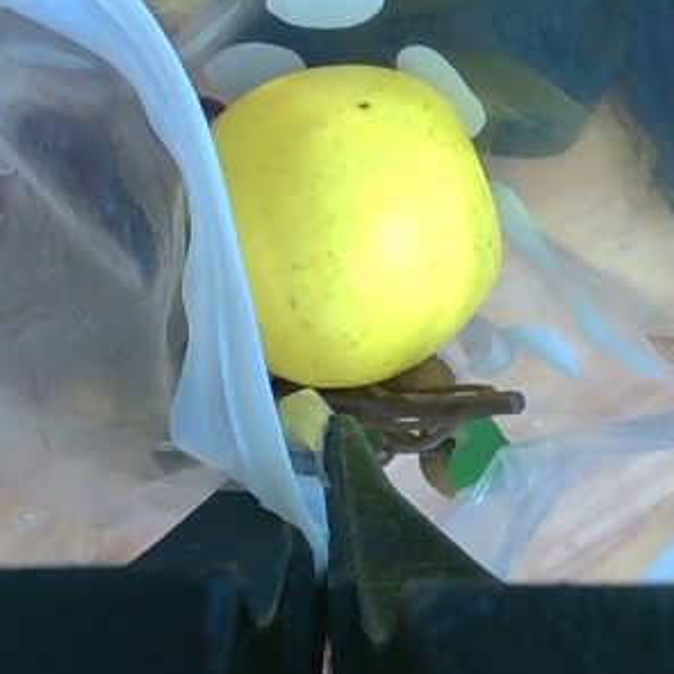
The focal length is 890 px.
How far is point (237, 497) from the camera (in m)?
0.10
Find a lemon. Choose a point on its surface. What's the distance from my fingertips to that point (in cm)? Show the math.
Where the fingertips would meet: at (319, 424), depth: about 14.9 cm
Lemon: at (356, 226), depth: about 18.4 cm
Ahead = object depth - fingertip depth = 18.4 - 14.9 = 3.5 cm
Right of the fingertips: about 0.7 cm
Down from the fingertips: about -3.6 cm
Straight-line distance = sqrt(ahead^2 + right^2 + down^2) = sqrt(3.5^2 + 0.7^2 + (-3.6)^2) = 5.1 cm
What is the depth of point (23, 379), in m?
0.32
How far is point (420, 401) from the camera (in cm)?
21.7
